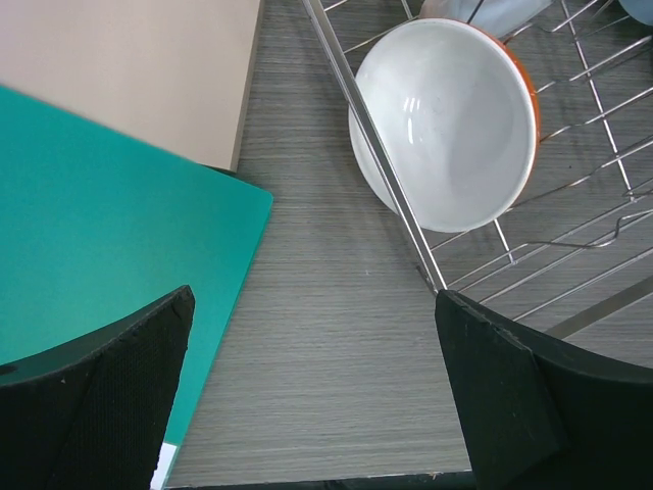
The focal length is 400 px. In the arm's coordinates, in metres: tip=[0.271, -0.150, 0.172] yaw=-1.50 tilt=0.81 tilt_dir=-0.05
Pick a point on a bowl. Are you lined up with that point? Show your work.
Bowl: at (449, 123)
Going straight down, the gripper lands at: (293, 256)
Gap right in the picture ≈ 0.083 m
Gap up in the picture ≈ 0.082 m
Picture right, in the arm's axes = (cos(yaw), sin(yaw)) = (cos(-1.50), sin(-1.50)) = (0.071, -0.997)
Picture up, in the arm's axes = (-sin(yaw), cos(yaw)) = (0.997, 0.071)
Move = gap right × picture right + gap up × picture up = 0.083 × (0.071, -0.997) + 0.082 × (0.997, 0.071) = (0.088, -0.077) m
New position = tip + move = (0.271, -0.150) + (0.088, -0.077) = (0.359, -0.227) m
Distance to move = √(0.088² + (-0.077)²) = 0.117 m
Lined up (within 0.02 m)? 0.117 ≥ 0.02, so no
